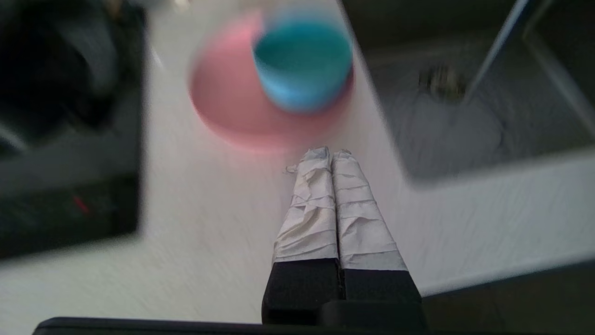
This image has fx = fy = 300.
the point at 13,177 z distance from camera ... 13.6 inches
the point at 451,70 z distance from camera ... 26.3 inches
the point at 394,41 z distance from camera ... 26.8 inches
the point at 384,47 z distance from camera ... 27.3 inches
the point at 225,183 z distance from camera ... 13.4 inches
